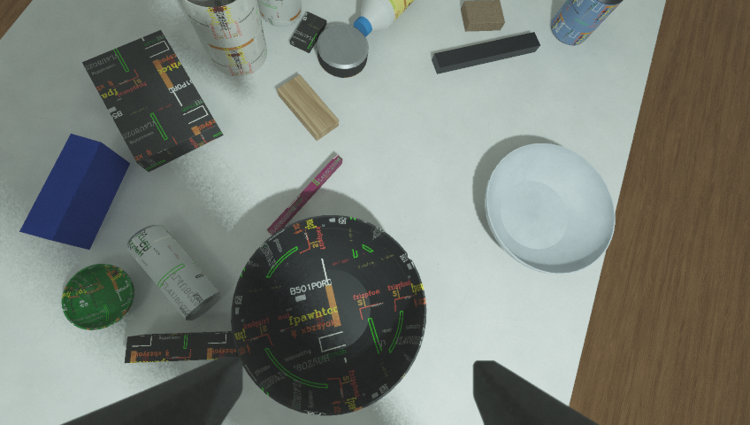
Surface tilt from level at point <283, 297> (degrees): 42
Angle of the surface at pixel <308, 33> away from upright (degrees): 90
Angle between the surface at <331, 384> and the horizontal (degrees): 58
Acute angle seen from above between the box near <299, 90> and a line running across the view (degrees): 50
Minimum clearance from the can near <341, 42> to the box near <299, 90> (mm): 43
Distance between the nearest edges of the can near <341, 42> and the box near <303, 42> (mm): 10
